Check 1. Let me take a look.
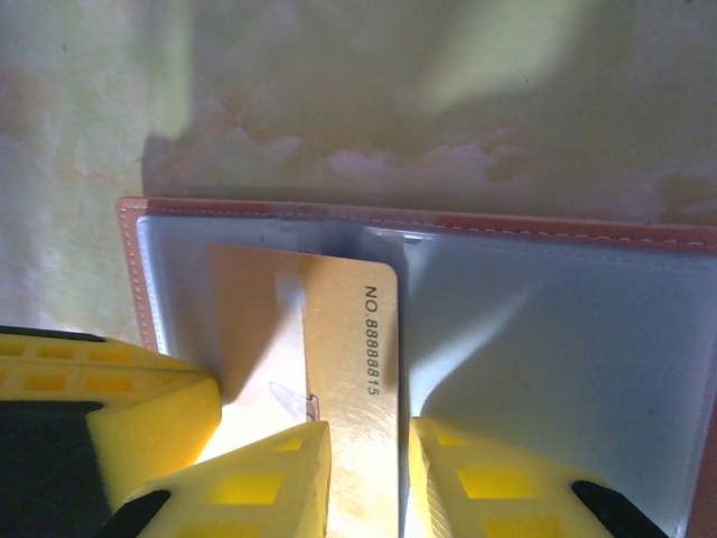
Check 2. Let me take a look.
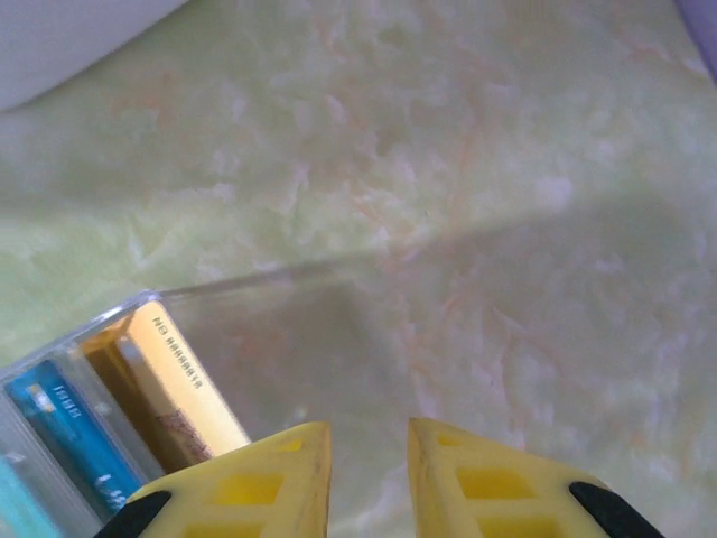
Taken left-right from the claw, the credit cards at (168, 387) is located 63 mm to the left.
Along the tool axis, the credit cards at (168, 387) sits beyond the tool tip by 40 mm.
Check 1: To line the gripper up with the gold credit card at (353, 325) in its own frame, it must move 20 mm up.
